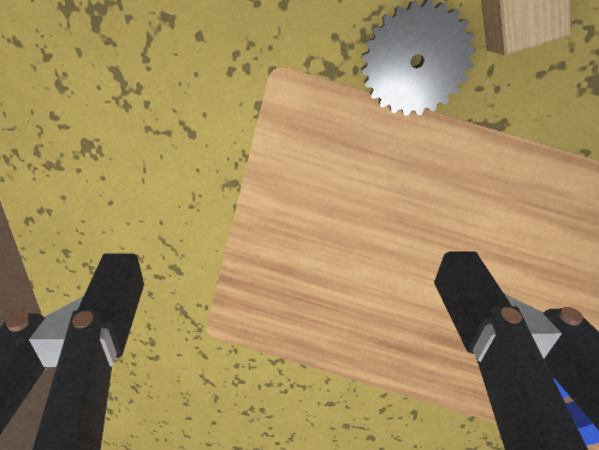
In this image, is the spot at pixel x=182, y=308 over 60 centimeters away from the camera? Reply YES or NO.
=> NO.
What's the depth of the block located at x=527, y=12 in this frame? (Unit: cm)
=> 16.7
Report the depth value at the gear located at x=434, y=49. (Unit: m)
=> 0.190
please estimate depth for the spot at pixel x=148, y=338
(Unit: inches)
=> 12.3
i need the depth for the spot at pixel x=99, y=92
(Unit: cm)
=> 21.9
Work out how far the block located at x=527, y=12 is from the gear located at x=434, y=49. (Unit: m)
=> 0.037
